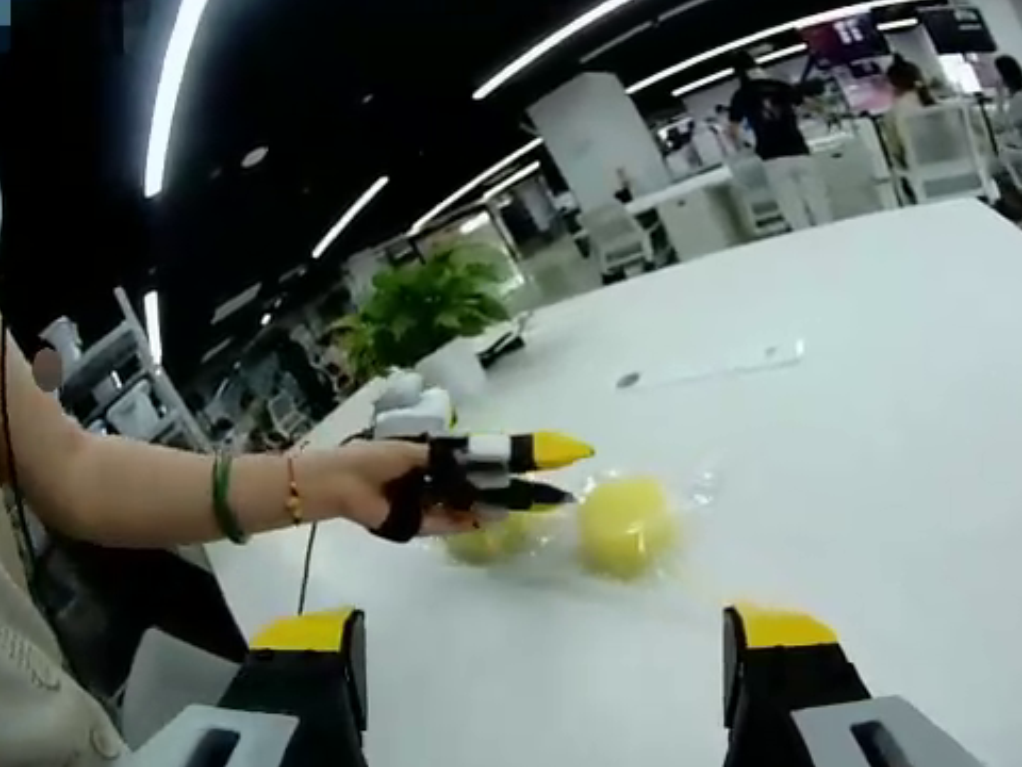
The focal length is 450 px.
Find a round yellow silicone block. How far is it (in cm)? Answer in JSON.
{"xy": [627, 518], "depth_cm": 33.8}
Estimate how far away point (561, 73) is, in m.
4.540
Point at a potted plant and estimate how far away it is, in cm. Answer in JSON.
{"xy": [422, 312], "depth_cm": 86.1}
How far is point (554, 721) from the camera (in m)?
0.251
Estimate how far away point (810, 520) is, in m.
0.283
